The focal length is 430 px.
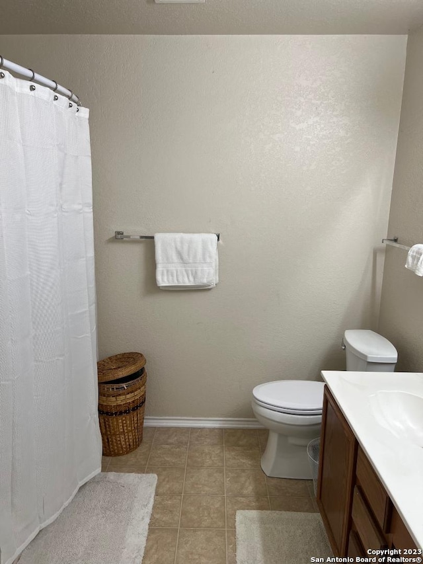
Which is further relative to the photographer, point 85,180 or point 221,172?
point 221,172

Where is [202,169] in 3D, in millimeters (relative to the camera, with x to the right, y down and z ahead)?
(-51, -642, 2439)

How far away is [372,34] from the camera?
2.26m

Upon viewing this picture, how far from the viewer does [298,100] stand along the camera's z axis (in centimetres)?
236

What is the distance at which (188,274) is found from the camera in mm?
2477

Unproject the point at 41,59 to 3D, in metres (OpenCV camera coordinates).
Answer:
(-0.93, -1.22, 2.34)

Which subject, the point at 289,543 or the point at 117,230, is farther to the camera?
the point at 117,230

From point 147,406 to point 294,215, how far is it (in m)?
1.50

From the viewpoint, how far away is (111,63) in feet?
7.64

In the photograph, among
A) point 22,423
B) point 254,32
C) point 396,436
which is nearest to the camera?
point 396,436

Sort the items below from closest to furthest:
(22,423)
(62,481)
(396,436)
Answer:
(396,436) < (22,423) < (62,481)

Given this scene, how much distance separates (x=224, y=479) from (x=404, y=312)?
129 cm

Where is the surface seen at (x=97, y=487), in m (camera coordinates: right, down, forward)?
(-0.58, 1.05, 2.17)

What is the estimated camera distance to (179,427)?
9.02 ft

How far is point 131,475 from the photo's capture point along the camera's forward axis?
7.46 ft

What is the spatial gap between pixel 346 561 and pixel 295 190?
5.84 ft

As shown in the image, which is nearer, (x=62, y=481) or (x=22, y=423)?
(x=22, y=423)

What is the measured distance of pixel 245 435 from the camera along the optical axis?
267 cm

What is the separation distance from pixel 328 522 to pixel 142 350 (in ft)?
4.70

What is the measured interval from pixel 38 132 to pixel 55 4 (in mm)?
783

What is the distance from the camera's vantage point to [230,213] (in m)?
2.48

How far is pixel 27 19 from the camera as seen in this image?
211 cm

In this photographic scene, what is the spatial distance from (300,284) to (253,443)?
1.00 meters
